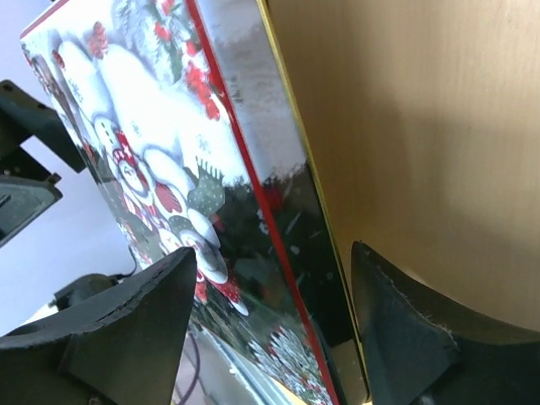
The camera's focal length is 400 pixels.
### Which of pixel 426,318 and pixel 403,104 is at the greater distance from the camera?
pixel 403,104

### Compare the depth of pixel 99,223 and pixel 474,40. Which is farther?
pixel 99,223

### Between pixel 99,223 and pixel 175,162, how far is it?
76.2 centimetres

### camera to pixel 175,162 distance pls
12.9 centimetres

